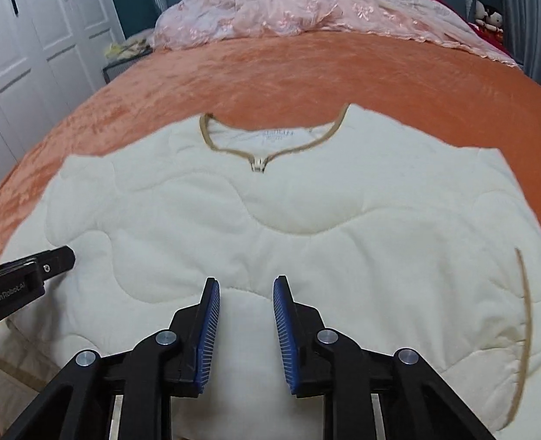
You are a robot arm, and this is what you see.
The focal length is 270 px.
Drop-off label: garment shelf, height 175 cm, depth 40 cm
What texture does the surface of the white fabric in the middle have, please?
Soft, with wrinkles and folds
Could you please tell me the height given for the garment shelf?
175 cm
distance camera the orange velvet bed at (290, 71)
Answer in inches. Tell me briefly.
Roughly 19.7 inches from the viewpoint.
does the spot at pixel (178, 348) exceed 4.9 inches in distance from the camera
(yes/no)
no
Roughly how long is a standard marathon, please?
About 42.2 kilometres
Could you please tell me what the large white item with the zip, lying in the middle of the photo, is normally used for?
Wearing as clothing
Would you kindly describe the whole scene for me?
A white garment with a zipped neckline is spread out on a rust-orange, bed-like surface. Some shiny pale pink fabric lies at the far edge, and a white panelled door or cabinet is visible at the upper left. Black gripper parts reach in from the bottom and the left side.
